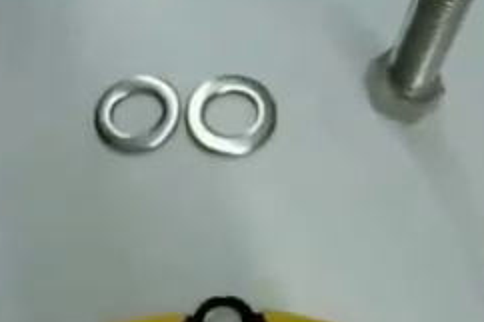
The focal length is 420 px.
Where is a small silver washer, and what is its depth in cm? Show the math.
Pixel: (249, 141)
Endpoints: (187, 117), (275, 117)
Span in pixels = 275 - 187 = 88 px
Real span ~ 3.5 cm
Distance from the camera = focal length * real span / span in pixels = 420 * 3.5 / 88 = 16.7 cm
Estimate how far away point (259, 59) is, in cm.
18.3
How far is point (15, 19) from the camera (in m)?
0.216
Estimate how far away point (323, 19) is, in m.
0.193
